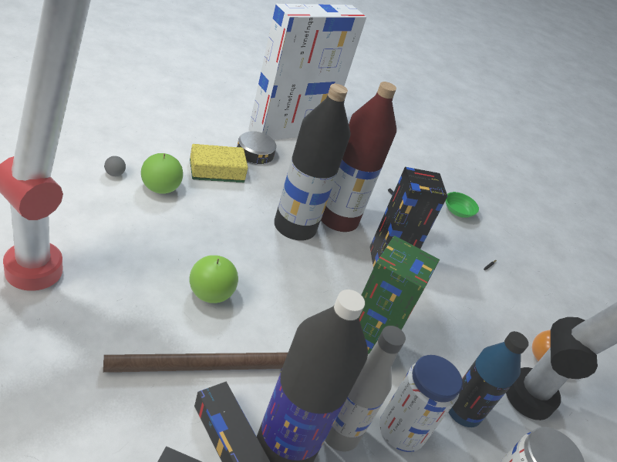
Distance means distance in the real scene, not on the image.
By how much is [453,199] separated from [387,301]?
22.63 inches

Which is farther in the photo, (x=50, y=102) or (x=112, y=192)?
(x=112, y=192)

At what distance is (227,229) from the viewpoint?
3.745 ft

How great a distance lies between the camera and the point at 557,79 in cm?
215.0

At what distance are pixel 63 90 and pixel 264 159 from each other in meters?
0.592

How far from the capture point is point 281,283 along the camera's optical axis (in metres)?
1.072

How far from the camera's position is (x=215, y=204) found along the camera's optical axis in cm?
118.6

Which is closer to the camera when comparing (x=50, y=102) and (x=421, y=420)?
(x=50, y=102)

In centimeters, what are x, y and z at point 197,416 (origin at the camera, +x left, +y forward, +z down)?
(15.5, 84.2, 26.1)

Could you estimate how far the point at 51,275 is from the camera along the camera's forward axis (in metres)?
0.925

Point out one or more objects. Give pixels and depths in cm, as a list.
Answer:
- bottle (314, 167): 105.3 cm

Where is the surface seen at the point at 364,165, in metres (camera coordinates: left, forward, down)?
(-0.103, 1.111, -0.122)

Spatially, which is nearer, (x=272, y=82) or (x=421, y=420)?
(x=421, y=420)

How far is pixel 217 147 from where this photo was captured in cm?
125.7

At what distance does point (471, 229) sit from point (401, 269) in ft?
1.749

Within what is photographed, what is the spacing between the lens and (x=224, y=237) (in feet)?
3.684

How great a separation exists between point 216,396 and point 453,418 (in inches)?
14.96

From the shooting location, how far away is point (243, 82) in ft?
5.157
